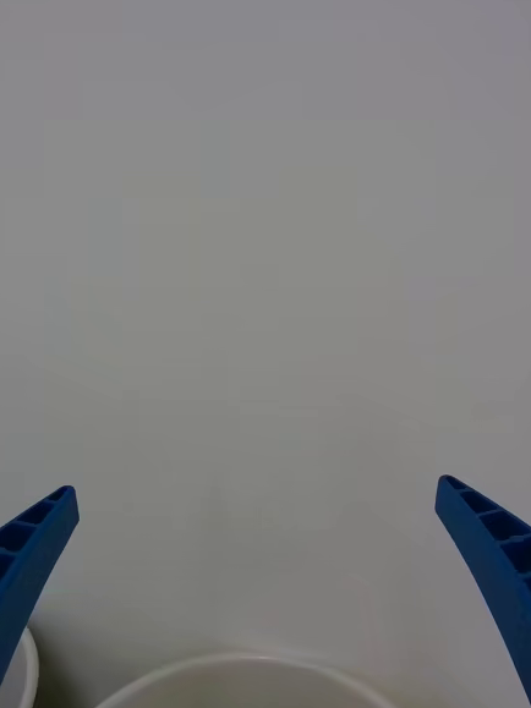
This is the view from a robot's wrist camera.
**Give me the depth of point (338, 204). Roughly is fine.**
I'd estimate 10 in.

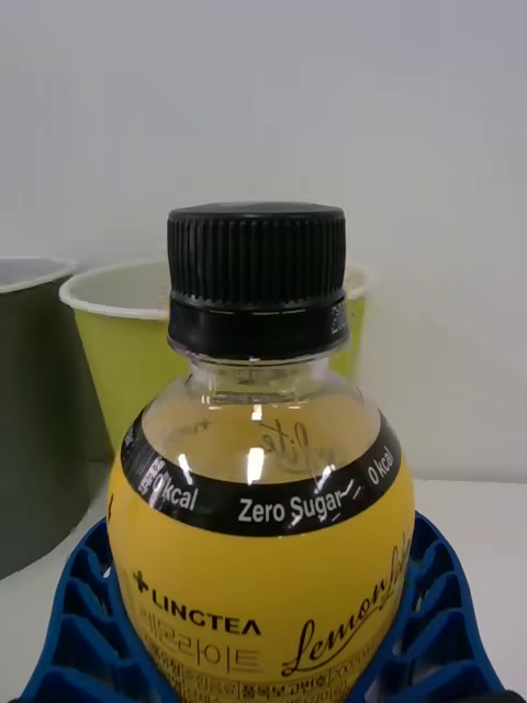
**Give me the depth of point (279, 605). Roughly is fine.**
I'd estimate 3 in.

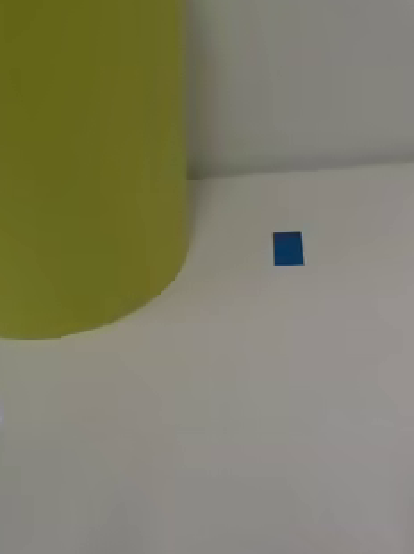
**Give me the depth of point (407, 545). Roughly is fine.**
I'd estimate 11 in.

